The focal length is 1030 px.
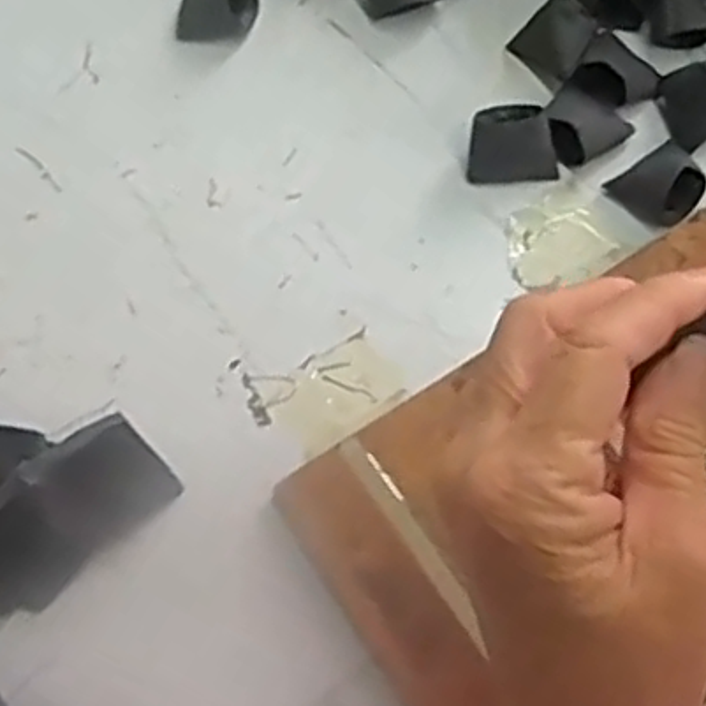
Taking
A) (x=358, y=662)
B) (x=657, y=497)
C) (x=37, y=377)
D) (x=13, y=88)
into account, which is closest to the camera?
(x=657, y=497)

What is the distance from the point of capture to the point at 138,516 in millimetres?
464

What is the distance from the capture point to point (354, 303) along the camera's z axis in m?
0.496

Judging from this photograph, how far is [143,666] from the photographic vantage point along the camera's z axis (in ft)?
1.476

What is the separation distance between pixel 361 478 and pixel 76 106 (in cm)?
24.8

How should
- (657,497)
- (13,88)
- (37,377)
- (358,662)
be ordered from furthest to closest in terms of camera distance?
(13,88) > (37,377) > (358,662) > (657,497)

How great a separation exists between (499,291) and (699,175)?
114mm

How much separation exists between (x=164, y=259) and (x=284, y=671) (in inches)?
7.90

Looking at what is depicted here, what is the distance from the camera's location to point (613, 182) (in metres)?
0.502

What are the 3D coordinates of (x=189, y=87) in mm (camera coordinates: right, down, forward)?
(-82, -137, 543)

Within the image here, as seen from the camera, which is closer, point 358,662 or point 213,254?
point 358,662

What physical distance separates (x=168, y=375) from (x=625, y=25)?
0.299m

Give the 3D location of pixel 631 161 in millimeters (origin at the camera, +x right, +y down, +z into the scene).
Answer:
(140, -97, 502)

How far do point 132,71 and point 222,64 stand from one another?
46 millimetres

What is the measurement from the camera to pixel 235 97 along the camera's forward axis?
1.767ft

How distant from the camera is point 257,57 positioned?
54.3cm

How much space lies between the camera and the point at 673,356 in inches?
9.10

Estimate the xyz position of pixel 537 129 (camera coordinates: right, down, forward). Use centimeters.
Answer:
(9.1, -10.9, 49.3)

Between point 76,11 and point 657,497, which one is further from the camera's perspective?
point 76,11

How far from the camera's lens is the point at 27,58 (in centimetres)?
55.8

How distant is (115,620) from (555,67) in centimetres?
33.7

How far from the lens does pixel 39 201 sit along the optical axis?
0.528m

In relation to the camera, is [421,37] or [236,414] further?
[421,37]
